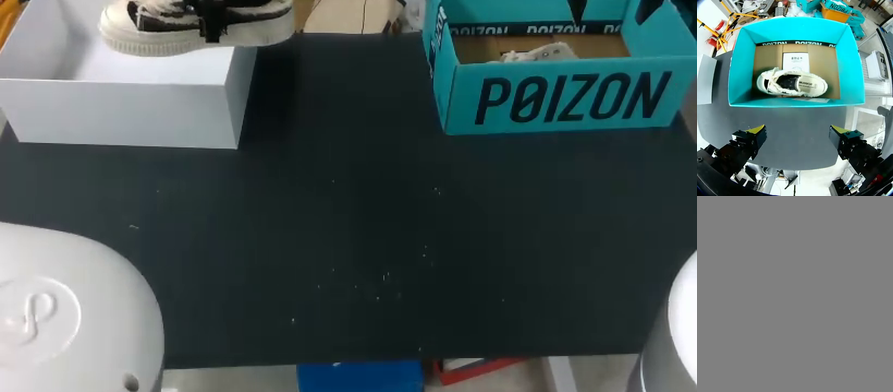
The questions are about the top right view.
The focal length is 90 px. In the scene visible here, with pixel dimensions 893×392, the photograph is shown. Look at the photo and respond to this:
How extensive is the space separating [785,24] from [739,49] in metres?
0.182

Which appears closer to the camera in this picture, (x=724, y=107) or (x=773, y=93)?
(x=773, y=93)

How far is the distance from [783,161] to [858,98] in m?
0.448

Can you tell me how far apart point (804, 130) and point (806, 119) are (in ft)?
0.174

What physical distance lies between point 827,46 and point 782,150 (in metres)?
0.538

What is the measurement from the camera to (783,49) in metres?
0.343

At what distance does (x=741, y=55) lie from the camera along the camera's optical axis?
0.788 ft

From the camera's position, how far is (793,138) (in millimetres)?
355

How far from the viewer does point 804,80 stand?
0.297 m

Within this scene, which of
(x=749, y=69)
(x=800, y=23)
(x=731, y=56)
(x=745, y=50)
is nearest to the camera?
(x=800, y=23)

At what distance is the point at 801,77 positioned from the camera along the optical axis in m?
0.273

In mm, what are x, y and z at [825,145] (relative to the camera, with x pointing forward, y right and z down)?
(353, 146, 229)

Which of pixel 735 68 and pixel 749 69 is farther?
pixel 749 69

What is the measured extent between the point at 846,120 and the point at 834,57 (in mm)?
302

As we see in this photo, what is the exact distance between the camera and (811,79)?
30.0cm

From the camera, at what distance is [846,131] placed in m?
0.086

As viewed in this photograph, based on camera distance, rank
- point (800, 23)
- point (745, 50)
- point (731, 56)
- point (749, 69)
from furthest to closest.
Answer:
1. point (731, 56)
2. point (749, 69)
3. point (745, 50)
4. point (800, 23)

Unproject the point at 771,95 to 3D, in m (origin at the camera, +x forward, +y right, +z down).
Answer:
(0.346, -0.095, -0.011)

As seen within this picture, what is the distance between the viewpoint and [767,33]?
0.260 meters

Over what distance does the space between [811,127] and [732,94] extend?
1.073 ft

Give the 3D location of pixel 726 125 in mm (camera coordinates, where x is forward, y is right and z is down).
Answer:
(365, -394, 159)

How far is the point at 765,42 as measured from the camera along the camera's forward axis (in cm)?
31.8

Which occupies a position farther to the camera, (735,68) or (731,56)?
(731,56)
